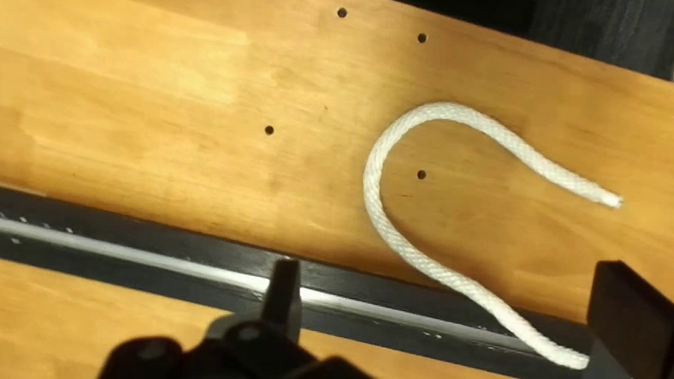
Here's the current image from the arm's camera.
**From where this photo was taken, how far away is the point at (363, 130)?
(1) 25.2 cm (2) 54.5 cm (3) 11.6 cm (4) 118.1 cm**
(2)

**How far away does the point at (98, 294) sit from the point where this was shot?
(1) 111.2 cm (2) 214.7 cm (3) 57.6 cm (4) 29.8 cm**
(3)

**Report the depth value at the point at (534, 285).
(1) 55.9 cm (2) 39.0 cm**
(1)

**What is the distance between the camera and the point at (112, 199)?
(1) 19.7 cm (2) 56.2 cm (3) 33.3 cm (4) 94.9 cm**
(2)

**depth from camera for the point at (387, 336)
(1) 31.7 cm (2) 51.8 cm (3) 19.4 cm**
(2)

**How far from the camera would you say the point at (304, 112) is?
(1) 247.8 cm (2) 90.3 cm (3) 54.5 cm (4) 149.6 cm**
(3)

